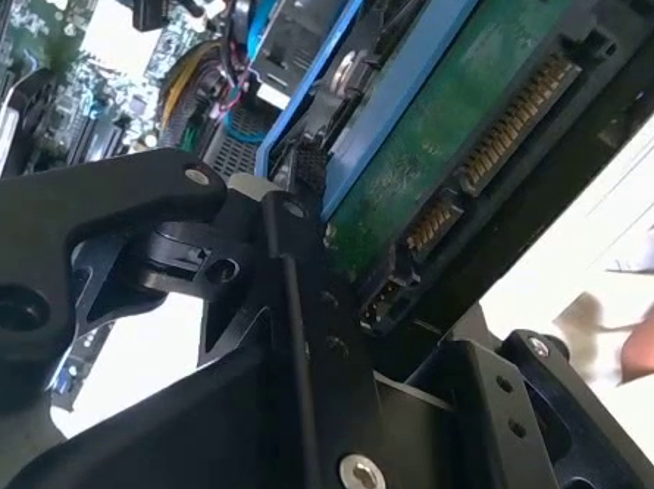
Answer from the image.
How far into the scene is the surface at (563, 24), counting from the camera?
~8.7 centimetres.

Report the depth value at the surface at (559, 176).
~9.2 centimetres.

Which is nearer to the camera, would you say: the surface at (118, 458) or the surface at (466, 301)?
The surface at (118, 458).

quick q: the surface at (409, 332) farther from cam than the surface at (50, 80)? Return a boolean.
False

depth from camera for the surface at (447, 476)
~8.2 centimetres.

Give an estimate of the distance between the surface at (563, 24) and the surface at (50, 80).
~40.4 centimetres.

